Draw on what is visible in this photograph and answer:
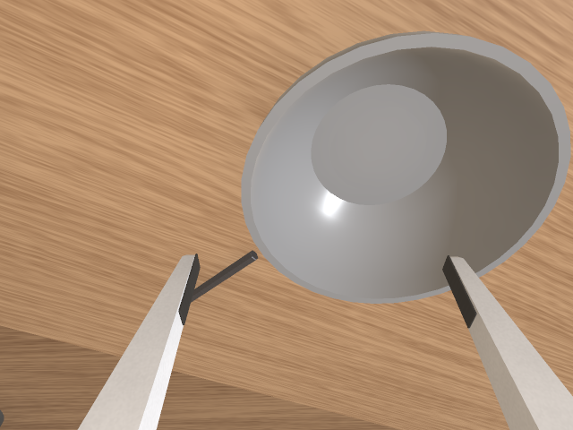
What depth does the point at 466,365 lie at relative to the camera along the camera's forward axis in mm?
242

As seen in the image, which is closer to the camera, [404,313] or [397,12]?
[397,12]

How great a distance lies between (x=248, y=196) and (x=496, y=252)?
90 millimetres

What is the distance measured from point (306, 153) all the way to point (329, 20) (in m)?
0.046

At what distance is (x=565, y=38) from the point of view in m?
0.120

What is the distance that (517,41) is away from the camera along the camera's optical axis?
121mm

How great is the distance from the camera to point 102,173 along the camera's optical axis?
157 millimetres

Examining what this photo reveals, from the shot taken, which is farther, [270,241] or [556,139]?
[270,241]

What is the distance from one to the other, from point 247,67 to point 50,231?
5.04 inches

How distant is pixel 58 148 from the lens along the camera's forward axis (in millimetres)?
150

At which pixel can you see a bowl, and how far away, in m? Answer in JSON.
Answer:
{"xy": [405, 166], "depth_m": 0.147}

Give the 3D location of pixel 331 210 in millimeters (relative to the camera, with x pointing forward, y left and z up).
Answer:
(156, -19, 2)

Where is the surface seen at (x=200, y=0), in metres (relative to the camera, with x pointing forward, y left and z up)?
(0.116, 0.027, 0.068)

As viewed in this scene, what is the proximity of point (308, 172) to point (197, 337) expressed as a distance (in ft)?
0.463

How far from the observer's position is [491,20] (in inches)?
4.64

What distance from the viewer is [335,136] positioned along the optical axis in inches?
5.49

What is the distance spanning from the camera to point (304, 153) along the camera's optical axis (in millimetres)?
142

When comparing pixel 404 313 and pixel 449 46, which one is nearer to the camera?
pixel 449 46
